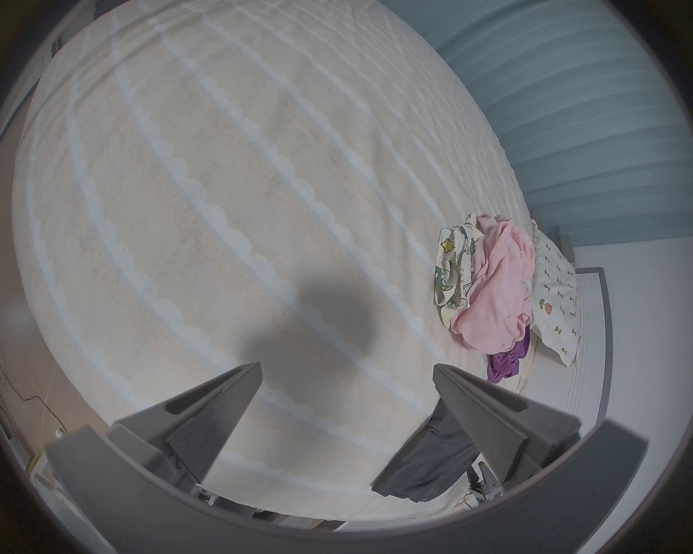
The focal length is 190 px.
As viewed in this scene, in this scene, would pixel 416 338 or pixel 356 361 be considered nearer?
pixel 356 361

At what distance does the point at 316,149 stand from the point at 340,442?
1.042 feet

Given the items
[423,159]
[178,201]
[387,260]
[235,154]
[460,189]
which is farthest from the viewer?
[460,189]

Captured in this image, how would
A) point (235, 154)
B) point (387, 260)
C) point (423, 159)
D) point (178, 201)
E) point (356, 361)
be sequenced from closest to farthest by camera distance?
point (178, 201) < point (235, 154) < point (356, 361) < point (387, 260) < point (423, 159)

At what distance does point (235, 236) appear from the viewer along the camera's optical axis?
0.134 m

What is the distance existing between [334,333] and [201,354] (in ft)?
0.375

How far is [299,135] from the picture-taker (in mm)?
161

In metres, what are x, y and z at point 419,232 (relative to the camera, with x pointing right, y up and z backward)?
(0.099, 0.060, -0.236)

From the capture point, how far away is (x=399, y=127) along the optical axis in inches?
9.31

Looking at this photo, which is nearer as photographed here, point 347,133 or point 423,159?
point 347,133

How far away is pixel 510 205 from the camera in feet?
1.736

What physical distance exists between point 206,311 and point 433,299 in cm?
25.7

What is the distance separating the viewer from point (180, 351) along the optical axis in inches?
4.21

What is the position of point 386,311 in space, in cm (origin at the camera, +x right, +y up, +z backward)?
(4.6, -3.8, -20.2)

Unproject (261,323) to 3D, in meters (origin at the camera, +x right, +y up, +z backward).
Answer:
(-0.067, -0.037, -0.141)

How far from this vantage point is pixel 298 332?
15.5 centimetres

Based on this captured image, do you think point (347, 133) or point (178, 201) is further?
point (347, 133)

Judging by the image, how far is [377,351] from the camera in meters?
0.194

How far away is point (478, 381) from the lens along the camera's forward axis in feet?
0.207

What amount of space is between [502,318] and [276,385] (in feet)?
0.918

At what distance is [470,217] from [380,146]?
8.87 inches

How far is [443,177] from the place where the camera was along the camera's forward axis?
0.282 m

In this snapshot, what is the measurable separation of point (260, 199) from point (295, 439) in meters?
0.226
